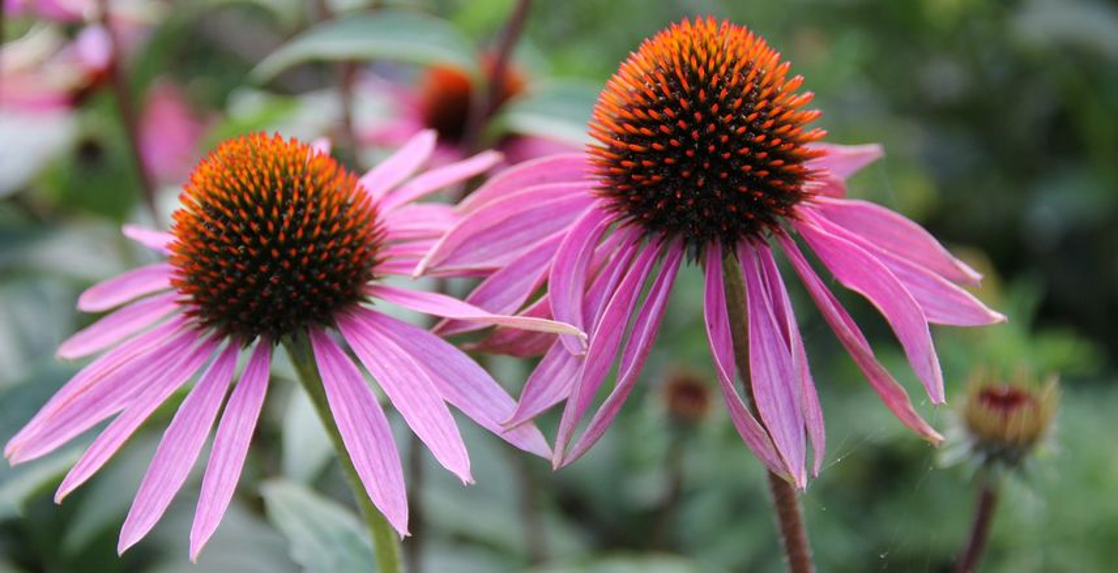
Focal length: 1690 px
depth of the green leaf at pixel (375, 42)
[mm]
357 millimetres
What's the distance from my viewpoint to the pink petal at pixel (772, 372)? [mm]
247 millimetres
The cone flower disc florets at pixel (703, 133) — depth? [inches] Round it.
10 inches
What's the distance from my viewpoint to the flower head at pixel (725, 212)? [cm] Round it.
26 centimetres
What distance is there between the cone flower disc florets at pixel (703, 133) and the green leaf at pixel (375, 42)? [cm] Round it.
11 centimetres
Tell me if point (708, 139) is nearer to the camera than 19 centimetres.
no
